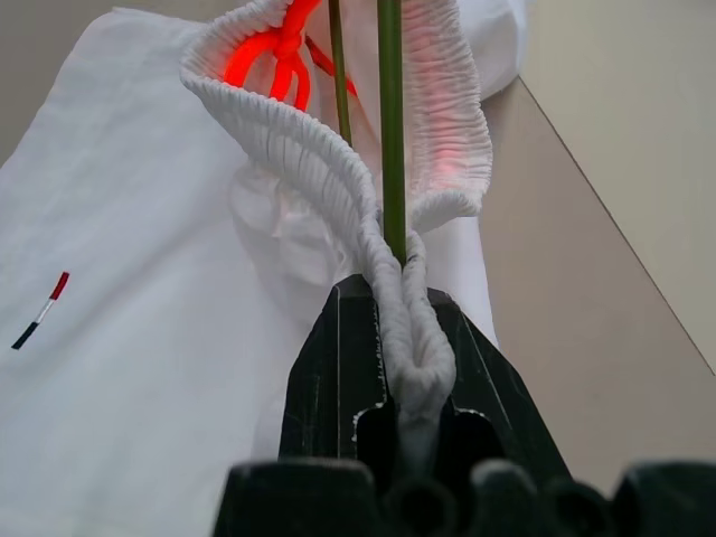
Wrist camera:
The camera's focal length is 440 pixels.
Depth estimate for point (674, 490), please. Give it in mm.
Roughly 47 mm.
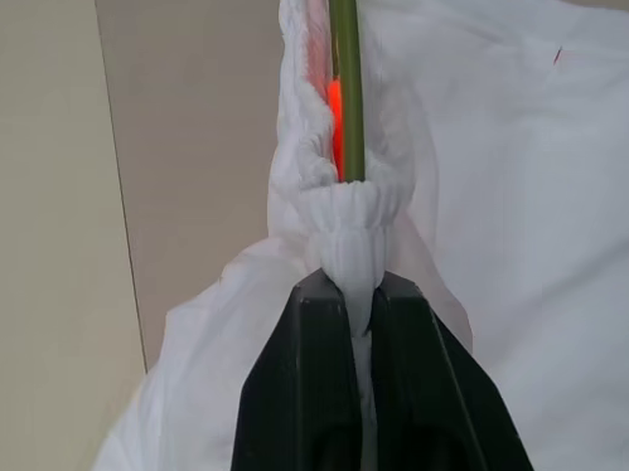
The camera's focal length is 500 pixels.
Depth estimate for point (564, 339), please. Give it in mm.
Roughly 223 mm.
